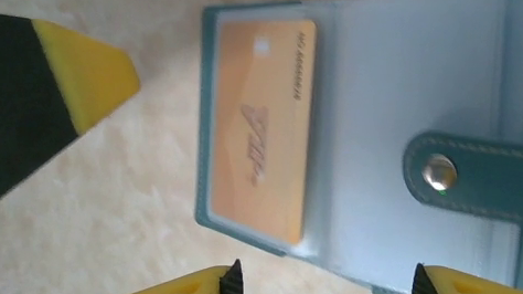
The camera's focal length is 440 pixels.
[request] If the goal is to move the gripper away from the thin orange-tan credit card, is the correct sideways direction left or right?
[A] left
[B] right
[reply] B
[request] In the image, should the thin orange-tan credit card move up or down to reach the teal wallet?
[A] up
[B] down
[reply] B
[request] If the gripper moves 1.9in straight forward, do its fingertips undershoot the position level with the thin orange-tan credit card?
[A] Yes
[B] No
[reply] A
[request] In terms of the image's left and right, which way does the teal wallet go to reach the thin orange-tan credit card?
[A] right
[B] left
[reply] B
